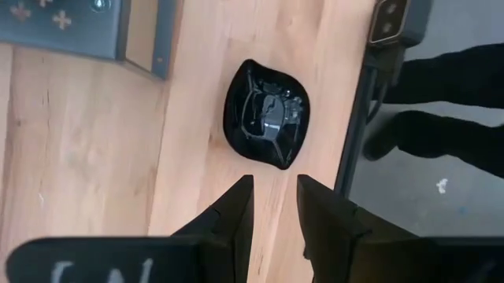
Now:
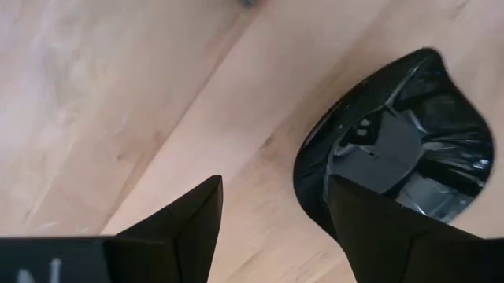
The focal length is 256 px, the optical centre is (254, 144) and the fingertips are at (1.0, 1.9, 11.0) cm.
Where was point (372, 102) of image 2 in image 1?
[243, 93]
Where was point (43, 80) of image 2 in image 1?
[73, 172]
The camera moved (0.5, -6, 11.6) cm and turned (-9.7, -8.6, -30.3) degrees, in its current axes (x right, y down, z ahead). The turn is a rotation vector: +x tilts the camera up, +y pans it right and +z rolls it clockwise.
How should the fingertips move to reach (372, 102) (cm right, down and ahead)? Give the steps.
Match in image 1: (243, 93)
Lens distortion: small
Corrected for the turn = (243, 93) rotated by (9.7, 8.6, 30.3) degrees = (321, 59)
Parallax in x = 321 - 372 = -51 px
Pixels from centre = 321 - 254 = 67 px
Depth = (focal length × move right - pixels from centre × move ahead) / parallax = (256 × 0.5 - 67 × 11.6) / (-51) = (128 - 777.2) / (-51) = -649.2 / (-51) = 12.7 cm
Right of the camera = (x - centre x) × depth / focal length = (372 - 254) × 12.7 / 256 = 5.9 cm
Down from the camera = (y - centre y) × depth / focal length = (102 - 144) × 12.7 / 256 = -2.1 cm
Offset = (right, down, depth) - fingertips = (5.9, -2.1, 12.7) - (1.0, 1.9, 11.0) = (4.9, -4.0, 1.7) cm
Is that point where the fingertips would close? no
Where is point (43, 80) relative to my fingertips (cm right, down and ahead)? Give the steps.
Match in image 1: (73, 172)
Lens distortion: small
Corrected for the turn = (73, 172) rotated by (9.7, 8.6, 30.3) degrees = (141, 50)
Parallax in x = 141 - 43 = 98 px
Pixels from centre = 141 - 254 = -113 px
Depth = (focal length × move right - pixels from centre × move ahead) / parallax = (256 × 0.5 - (-113) × 11.6) / 98 = (128 - (-1310.8)) / 98 = 1438.8 / 98 = 14.7 cm
Right of the camera ≈ -12.3 cm
Down from the camera ≈ -3.7 cm
Offset = (right, down, depth) - fingertips = (-12.3, -3.7, 14.7) - (1.0, 1.9, 11.0) = (-13.3, -5.6, 3.7) cm
Is that point where the fingertips would close? no
